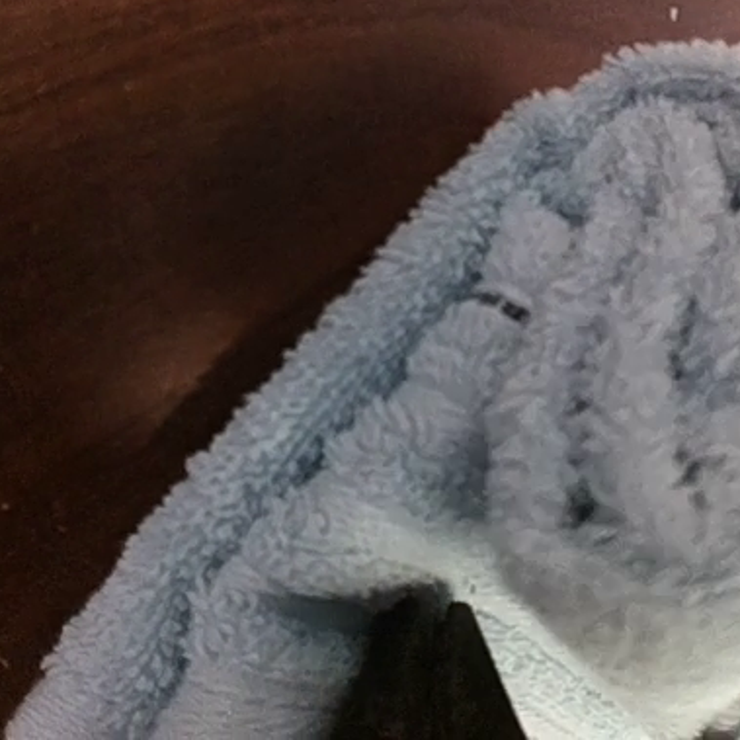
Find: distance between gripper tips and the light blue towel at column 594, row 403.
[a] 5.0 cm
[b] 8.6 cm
[a] 5.0 cm
